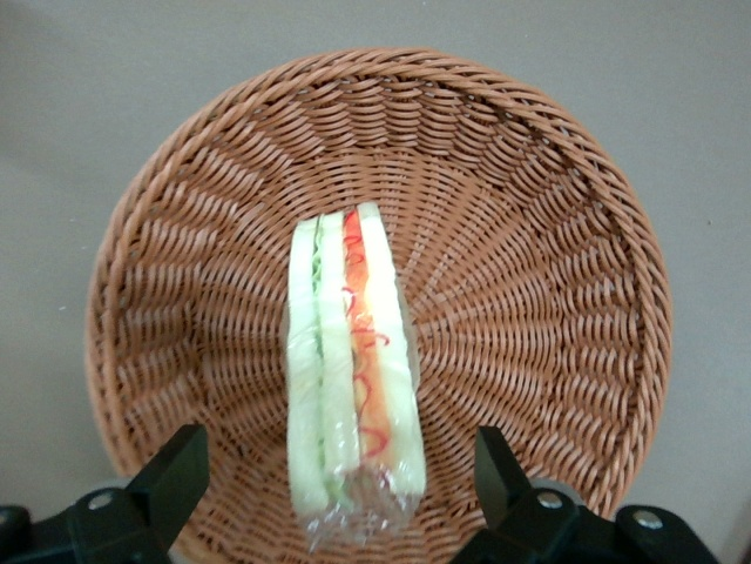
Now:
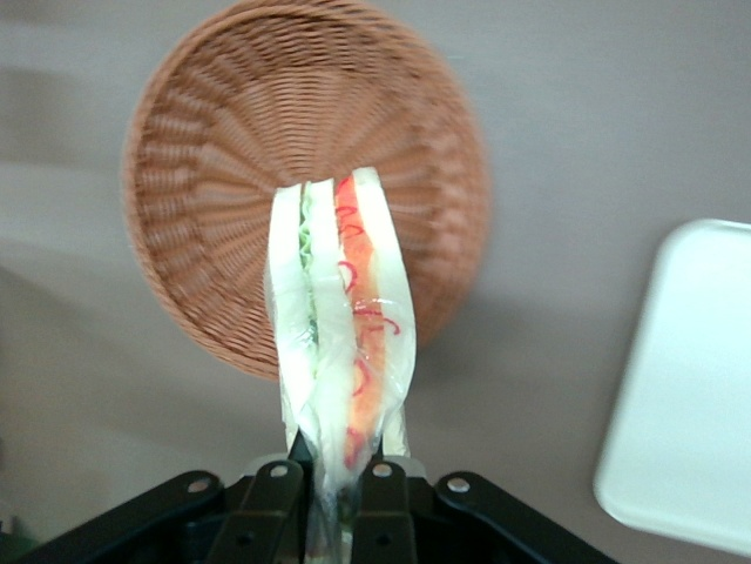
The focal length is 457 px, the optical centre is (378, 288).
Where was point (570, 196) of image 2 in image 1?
[690, 417]
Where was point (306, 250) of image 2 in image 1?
moved
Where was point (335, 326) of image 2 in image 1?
moved
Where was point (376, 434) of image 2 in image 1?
moved
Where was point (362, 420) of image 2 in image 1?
moved
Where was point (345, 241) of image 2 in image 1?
moved
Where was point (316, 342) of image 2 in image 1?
moved
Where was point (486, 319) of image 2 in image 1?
hidden
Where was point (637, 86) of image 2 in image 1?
out of view
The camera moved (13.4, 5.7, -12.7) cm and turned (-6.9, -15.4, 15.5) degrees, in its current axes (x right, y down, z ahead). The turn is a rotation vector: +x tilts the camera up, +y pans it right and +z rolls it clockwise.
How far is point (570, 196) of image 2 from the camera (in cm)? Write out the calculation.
Match in image 1: (690, 417)
Lens distortion: small
Without the rotation = (690, 417) rotated by (6.9, 15.4, -15.5) degrees = (932, 258)
Parallax in x = 932 - 570 = 362 px
Pixels from centre = 932 - 378 = 554 px
Depth = (focal length * move right - pixels from centre * move ahead) / parallax = (457 * 13.4 - 554 * (-12.7)) / 362 = (6123.8 - (-7035.8)) / 362 = 13159.6 / 362 = 36.4 cm
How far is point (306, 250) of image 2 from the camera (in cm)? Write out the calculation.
Match in image 1: it moved, so can't triangulate
Depth: about 16.7 cm
